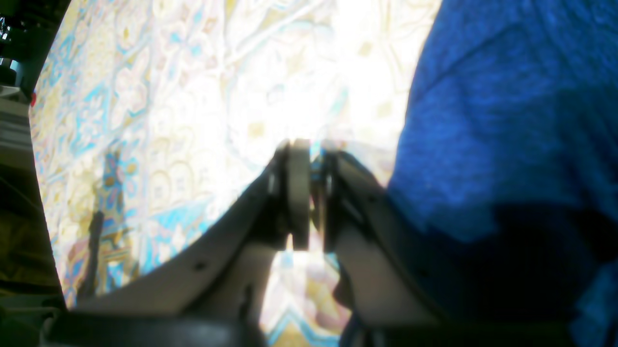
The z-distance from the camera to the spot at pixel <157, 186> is 19.6 cm.
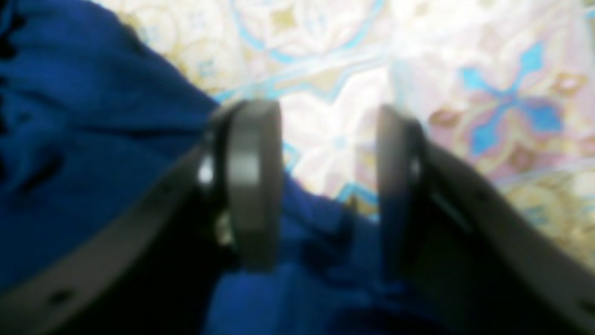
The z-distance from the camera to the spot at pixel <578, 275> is 5.9 cm.
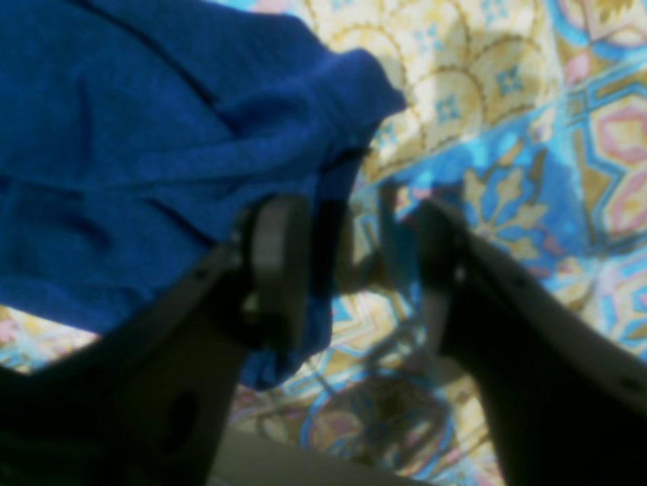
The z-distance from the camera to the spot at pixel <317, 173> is 16.0 cm.
